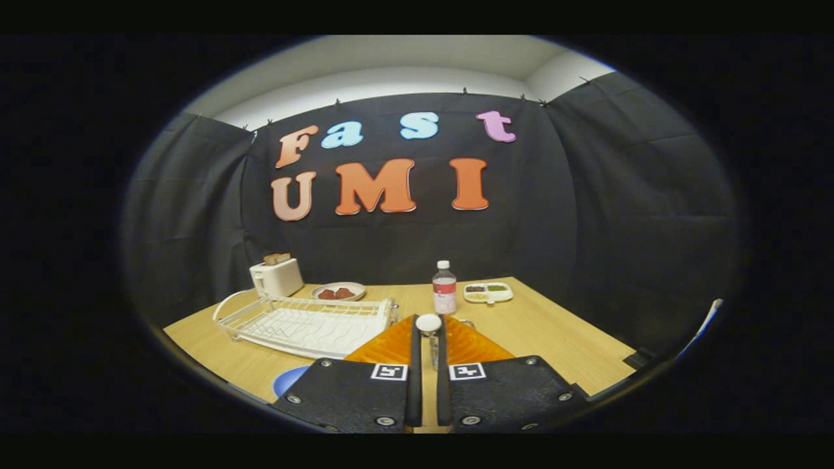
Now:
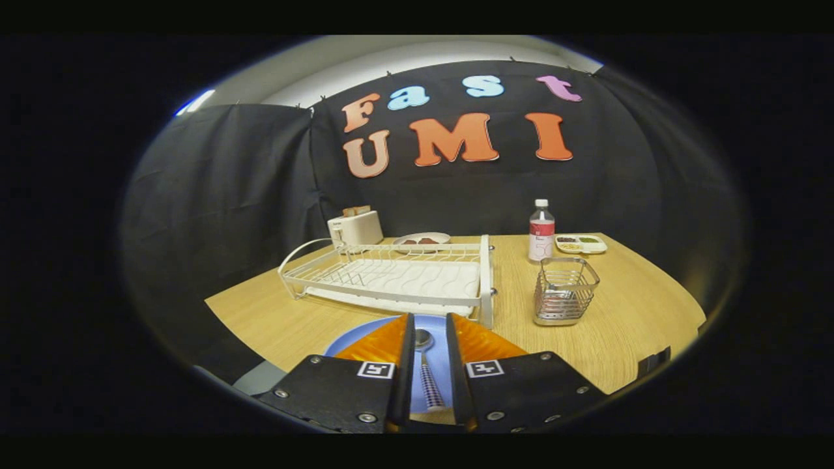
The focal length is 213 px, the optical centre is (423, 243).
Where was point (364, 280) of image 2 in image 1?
[286, 333]
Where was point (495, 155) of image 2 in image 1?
[412, 206]
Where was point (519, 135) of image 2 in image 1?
[439, 183]
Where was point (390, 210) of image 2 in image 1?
[310, 256]
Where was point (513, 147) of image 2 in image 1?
[431, 197]
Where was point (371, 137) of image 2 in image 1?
[298, 177]
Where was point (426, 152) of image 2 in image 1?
[347, 199]
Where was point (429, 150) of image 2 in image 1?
[350, 197]
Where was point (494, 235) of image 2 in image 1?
[407, 285]
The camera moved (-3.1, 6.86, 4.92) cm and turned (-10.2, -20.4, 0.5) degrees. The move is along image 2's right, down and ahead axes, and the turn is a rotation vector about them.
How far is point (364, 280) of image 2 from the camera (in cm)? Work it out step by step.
In image 1: (286, 333)
Lens distortion: too large to triangulate
Estimated depth ≈ 46.6 cm
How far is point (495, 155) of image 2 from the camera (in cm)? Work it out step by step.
In image 1: (412, 206)
Lens distortion: too large to triangulate
Estimated depth ≈ 69.0 cm
